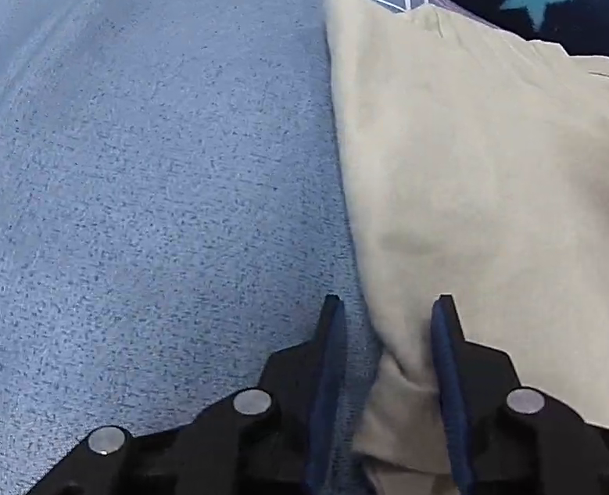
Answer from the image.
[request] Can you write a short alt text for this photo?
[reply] A black two-fingered gripper reaches toward the edge of a beige cloth lying on a blue fabric surface.
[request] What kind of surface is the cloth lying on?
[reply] A blue, speckled fabric surface
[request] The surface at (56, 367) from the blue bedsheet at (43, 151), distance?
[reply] approx. 6.1 cm
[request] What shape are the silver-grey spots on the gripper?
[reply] They are round, like small discs.
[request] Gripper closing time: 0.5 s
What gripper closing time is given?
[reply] 0.5 s
